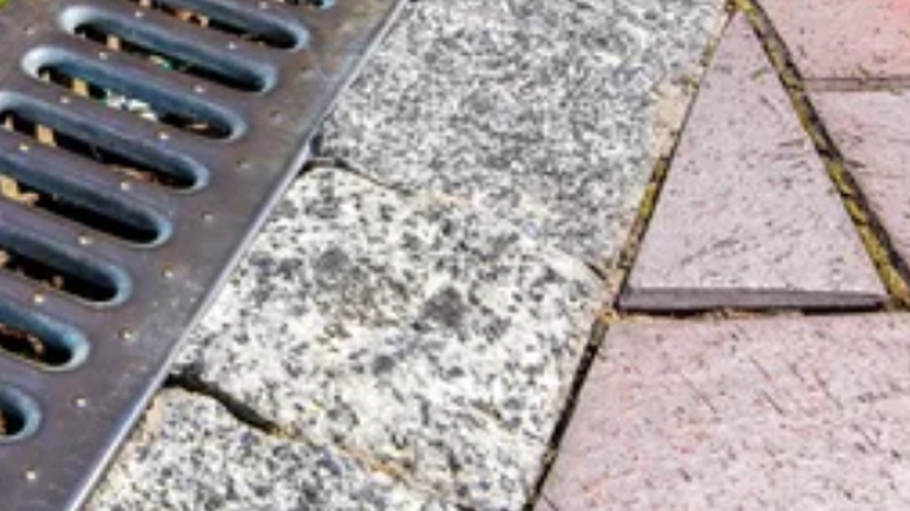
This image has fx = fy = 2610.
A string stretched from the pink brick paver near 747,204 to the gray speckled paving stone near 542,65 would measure 9.3 cm.
